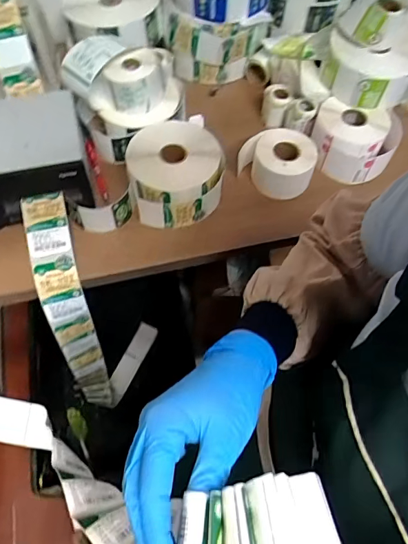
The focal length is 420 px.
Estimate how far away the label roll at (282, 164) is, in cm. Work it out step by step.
Edge pixels: (237, 164), (316, 164)
Actual size ≈ 13.6 cm
Size in pixels = 316 − 237 = 79 px
Distance from the camera = focal length × actual size ÷ size in pixels = 420 × 13.6 ÷ 79 = 72.3 cm
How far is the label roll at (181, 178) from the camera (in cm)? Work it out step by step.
Edge pixels: (174, 120), (174, 228)
Actual size ≈ 18.2 cm
Size in pixels = 228 − 120 = 108 px
Distance from the camera = focal length × actual size ÷ size in pixels = 420 × 18.2 ÷ 108 = 70.8 cm
